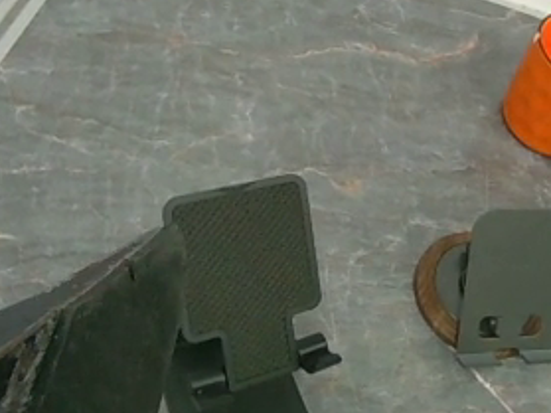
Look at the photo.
Of the dark phone stand at (241, 263) and the spot at pixel (89, 56), which sits deeper in the scene?

spot at pixel (89, 56)

Could you tell me how far apart the dark phone stand at (241, 263) and the spot at pixel (220, 176) really are, in inches? Round it.

7

How far apart are the spot at pixel (123, 30) and the spot at pixel (494, 279) in real space, point to point, in inches? Round it.

13

Range to the spot at pixel (220, 176), in inches? Round it.

21

Guess how far the spot at pixel (115, 267) is from the lens. Measure in inches. Round it.

5

What is the distance between the camera and the spot at pixel (494, 279), in inches? Round it.

18

At what distance from the camera does the spot at pixel (472, 212) appear, in inches? Round it.

22

Please compare the spot at pixel (307, 360) and the spot at pixel (123, 30) and say which is nearer to the camera.

spot at pixel (307, 360)

